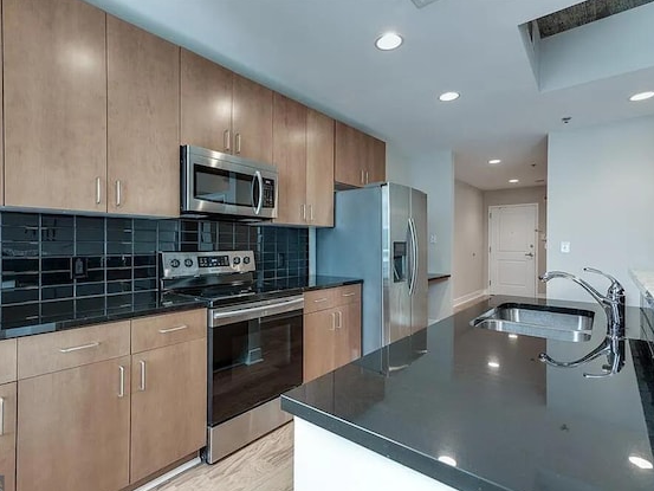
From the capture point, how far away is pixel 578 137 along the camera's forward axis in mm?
3772

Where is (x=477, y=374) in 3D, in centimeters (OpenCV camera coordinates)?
(38, 33, 95)

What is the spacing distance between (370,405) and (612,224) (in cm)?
392

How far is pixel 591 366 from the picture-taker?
105 cm

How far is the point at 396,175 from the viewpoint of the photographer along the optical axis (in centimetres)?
479

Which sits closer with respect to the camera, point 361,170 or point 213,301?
point 213,301

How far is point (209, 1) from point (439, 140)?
308cm

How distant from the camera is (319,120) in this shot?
10.3 feet

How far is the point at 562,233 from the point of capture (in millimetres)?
3843

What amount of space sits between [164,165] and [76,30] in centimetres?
70

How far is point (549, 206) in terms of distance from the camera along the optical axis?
3885 mm

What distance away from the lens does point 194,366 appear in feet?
6.11

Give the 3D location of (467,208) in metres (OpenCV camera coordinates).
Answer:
(2.72, -0.71, 7.18)

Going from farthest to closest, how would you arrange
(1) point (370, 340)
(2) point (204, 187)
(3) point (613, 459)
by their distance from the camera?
(1) point (370, 340) > (2) point (204, 187) > (3) point (613, 459)

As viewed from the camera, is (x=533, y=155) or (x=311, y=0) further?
(x=533, y=155)

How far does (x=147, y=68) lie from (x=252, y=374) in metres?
1.83

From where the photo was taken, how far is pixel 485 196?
8.05 metres

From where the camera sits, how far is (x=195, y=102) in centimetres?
213

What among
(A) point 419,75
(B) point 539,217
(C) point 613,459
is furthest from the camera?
(B) point 539,217

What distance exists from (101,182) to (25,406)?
101cm

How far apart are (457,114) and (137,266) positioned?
2893 millimetres

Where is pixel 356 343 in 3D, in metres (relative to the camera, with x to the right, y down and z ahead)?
(0.25, 0.85, 3.15)

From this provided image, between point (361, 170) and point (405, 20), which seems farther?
point (361, 170)
